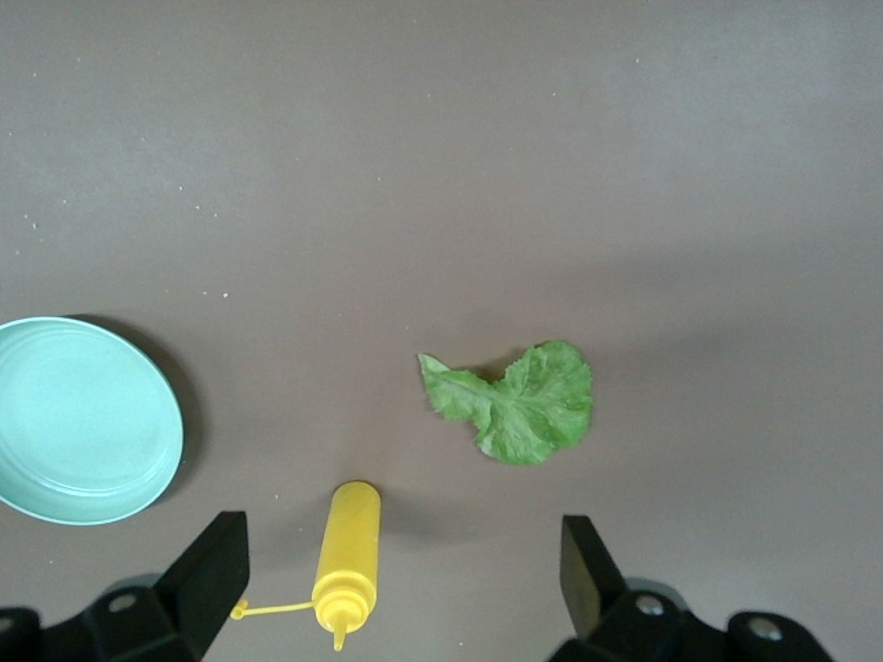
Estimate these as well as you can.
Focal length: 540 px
the yellow squeeze bottle seen at column 345, row 589 lateral position vs fingertips ... Left 6cm.
end effector approach distance the yellow squeeze bottle seen at column 345, row 589 ... 21cm.
